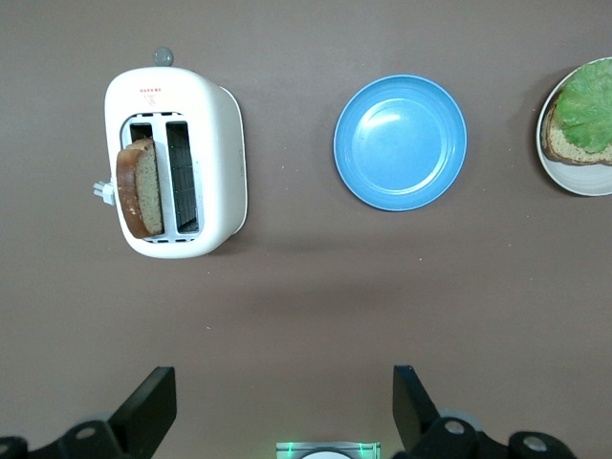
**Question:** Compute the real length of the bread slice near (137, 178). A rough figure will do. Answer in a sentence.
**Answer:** The physical length of the bread slice near (137, 178) comes to roughly 10 cm.

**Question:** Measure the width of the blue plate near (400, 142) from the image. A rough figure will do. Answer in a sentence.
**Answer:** Width-wise, the blue plate near (400, 142) comes in at 20 cm.

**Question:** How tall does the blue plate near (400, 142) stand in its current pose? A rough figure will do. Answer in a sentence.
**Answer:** As it sits, the blue plate near (400, 142) is 2 cm tall.

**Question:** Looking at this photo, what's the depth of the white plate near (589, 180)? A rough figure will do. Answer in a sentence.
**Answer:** Along the camera's viewing axis, the white plate near (589, 180) is 57 cm out.

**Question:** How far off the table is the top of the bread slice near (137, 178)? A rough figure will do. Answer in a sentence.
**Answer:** Measured up from the table, the highest point of the bread slice near (137, 178) is at 21 cm.

